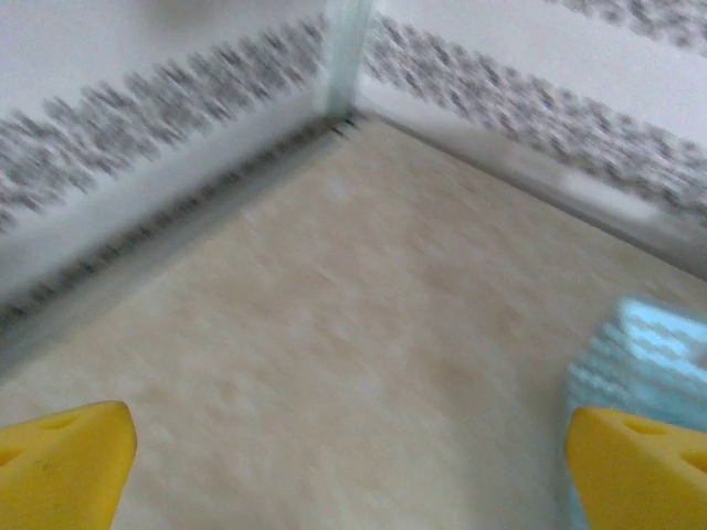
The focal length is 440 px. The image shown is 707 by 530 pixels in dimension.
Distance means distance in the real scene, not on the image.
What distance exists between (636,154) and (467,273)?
8.67 inches

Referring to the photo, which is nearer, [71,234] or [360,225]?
[71,234]

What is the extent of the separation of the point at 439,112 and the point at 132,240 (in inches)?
14.19

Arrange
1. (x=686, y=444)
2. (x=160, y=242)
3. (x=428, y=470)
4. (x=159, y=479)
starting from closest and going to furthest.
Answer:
(x=686, y=444) → (x=159, y=479) → (x=428, y=470) → (x=160, y=242)

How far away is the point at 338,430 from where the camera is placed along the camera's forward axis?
0.269 m

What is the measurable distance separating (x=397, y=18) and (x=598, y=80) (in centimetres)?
21.7

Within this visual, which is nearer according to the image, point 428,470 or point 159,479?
point 159,479

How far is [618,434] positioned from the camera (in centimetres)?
7.8

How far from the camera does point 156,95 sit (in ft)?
1.092

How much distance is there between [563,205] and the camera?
0.491 meters

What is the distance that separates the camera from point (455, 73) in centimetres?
47.4

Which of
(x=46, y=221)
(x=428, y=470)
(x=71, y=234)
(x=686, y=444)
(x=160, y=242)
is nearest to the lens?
(x=686, y=444)

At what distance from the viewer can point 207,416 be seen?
0.261 metres

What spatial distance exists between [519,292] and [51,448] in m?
0.366

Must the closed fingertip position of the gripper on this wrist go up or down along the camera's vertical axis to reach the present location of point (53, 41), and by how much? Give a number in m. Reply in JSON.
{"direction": "up", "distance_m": 0.168}

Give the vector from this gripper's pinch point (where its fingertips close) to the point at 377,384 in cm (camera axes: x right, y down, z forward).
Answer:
(2.0, 4.4, 20.1)

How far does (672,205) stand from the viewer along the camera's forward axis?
434 millimetres

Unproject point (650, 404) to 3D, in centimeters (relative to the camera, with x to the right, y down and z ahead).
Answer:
(22.5, 10.1, 31.8)

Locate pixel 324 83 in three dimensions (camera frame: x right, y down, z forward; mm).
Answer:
(-27, -226, 527)

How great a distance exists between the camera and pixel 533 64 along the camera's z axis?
43.0cm

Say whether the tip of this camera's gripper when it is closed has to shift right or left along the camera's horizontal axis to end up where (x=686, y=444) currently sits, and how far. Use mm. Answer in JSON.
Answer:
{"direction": "right", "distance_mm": 57}

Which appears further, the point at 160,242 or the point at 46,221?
the point at 160,242

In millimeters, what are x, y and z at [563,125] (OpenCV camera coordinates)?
(225, -148, 446)

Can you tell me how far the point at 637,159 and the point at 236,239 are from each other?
15.59 inches

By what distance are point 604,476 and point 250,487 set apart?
205mm

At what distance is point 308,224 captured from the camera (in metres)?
0.389

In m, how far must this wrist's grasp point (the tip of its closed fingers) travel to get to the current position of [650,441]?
0.055
